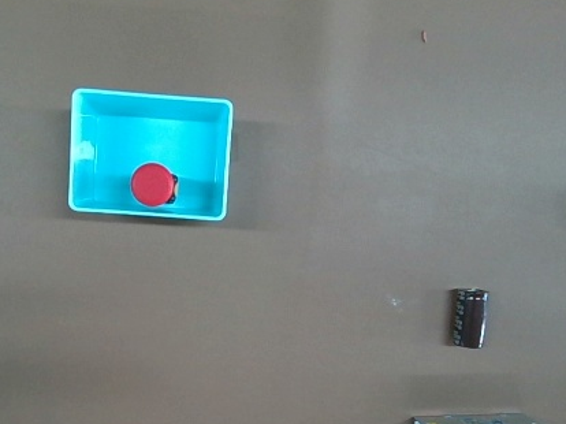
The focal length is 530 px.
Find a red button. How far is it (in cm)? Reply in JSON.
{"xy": [151, 179], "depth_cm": 47.1}
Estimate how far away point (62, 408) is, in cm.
58.0
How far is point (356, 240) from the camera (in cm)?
56.4
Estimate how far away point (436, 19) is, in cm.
53.5
